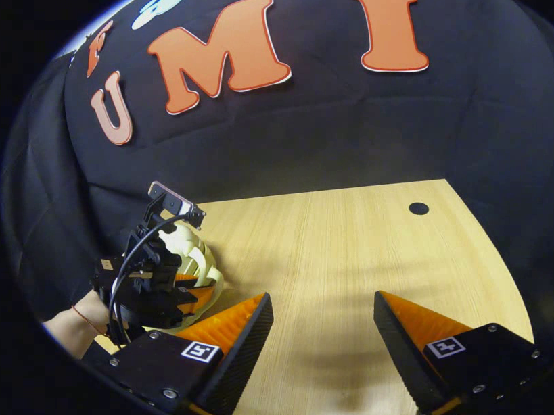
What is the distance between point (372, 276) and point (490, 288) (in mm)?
251

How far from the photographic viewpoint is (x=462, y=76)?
28.0 centimetres

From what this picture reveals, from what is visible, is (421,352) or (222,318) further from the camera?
(222,318)

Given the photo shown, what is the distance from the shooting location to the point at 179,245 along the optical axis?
0.415 meters

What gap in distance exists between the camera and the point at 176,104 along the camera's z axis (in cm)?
49.7

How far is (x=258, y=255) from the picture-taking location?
0.513 m

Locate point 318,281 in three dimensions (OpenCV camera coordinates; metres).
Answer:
(0.078, 0.166, 0.401)

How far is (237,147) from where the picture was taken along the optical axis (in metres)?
0.583

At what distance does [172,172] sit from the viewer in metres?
0.685

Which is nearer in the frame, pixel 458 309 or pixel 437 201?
pixel 458 309

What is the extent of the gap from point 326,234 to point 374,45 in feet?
1.704

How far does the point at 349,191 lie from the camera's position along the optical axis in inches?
24.33

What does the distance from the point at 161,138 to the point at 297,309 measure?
25.56 inches

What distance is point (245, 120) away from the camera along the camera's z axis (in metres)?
0.516

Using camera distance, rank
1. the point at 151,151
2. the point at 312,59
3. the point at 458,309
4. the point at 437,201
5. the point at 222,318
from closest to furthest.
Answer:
the point at 222,318 → the point at 458,309 → the point at 312,59 → the point at 437,201 → the point at 151,151

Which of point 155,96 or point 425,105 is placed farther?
point 155,96

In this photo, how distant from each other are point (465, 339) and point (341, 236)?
44.2 cm

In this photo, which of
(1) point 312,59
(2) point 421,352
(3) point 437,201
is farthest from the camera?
(3) point 437,201

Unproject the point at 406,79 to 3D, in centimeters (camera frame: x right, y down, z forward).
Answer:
(27.8, -33.6, 34.6)

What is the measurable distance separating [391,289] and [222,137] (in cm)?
57.8

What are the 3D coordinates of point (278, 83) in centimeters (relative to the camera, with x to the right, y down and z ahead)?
(-1.0, -32.3, 42.9)

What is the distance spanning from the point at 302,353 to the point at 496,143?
0.760 m

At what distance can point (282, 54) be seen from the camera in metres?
0.372
